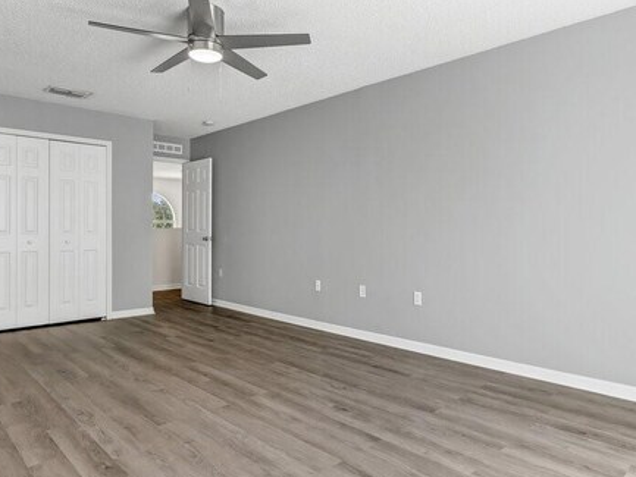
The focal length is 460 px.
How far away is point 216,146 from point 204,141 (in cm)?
39

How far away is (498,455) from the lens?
2388 mm

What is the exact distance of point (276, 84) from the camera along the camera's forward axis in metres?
4.72

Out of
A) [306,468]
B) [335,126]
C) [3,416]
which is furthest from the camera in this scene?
[335,126]

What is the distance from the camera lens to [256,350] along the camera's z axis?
173 inches

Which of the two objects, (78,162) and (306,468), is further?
(78,162)

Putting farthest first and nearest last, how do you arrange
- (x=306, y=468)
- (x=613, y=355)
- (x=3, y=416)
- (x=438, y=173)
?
(x=438, y=173) > (x=613, y=355) > (x=3, y=416) > (x=306, y=468)

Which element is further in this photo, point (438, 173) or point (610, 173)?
point (438, 173)

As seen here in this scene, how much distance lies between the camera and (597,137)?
3.34 meters

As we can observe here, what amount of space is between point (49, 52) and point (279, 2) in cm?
219

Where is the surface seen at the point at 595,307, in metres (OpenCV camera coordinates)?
(2.00, 0.50, 3.36)

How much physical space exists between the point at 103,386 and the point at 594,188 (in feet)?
12.6

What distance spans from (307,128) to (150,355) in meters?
3.11

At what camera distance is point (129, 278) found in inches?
238

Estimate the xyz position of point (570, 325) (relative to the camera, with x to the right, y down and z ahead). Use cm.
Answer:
(189, 65, 348)

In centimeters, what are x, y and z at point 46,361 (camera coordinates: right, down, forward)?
(-237, 107, 394)

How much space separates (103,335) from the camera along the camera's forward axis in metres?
4.95

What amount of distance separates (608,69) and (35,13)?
4.07 m

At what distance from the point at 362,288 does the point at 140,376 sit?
238cm

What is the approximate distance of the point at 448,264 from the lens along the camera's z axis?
420 centimetres

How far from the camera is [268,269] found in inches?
239

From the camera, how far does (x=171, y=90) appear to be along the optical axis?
490 cm

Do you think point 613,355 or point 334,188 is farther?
point 334,188
